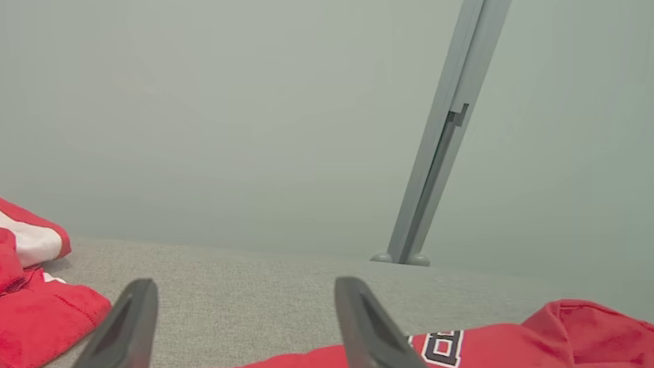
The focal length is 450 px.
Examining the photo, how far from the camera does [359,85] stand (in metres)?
0.69

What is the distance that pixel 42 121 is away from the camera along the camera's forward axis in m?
0.60

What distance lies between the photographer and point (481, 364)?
0.30 metres

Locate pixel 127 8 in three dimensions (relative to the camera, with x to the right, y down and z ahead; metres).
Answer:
(-0.256, -0.226, 0.582)

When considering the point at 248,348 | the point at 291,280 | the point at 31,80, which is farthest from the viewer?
the point at 31,80

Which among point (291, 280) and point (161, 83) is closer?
point (291, 280)

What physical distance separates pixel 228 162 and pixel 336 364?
473 millimetres

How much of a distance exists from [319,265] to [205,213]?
315 millimetres

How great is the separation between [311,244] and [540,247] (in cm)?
41.9

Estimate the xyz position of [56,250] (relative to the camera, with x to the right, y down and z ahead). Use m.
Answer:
(-0.218, 0.051, 0.332)

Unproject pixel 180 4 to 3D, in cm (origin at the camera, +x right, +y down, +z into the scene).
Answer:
(-18.9, -23.1, 59.7)

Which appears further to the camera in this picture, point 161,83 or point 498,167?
point 498,167

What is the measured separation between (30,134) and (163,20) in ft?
0.82

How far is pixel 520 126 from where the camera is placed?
0.77 metres

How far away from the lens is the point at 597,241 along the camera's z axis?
876 millimetres

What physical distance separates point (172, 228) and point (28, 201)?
0.22 meters

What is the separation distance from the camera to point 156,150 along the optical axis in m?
0.65

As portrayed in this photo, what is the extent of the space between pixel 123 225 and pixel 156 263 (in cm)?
33.9

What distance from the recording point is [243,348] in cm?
28.7

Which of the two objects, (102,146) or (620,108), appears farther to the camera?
(620,108)

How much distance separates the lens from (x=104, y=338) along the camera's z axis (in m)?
0.08

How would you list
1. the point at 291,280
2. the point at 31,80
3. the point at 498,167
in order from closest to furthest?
the point at 291,280, the point at 31,80, the point at 498,167

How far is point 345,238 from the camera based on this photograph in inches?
30.39
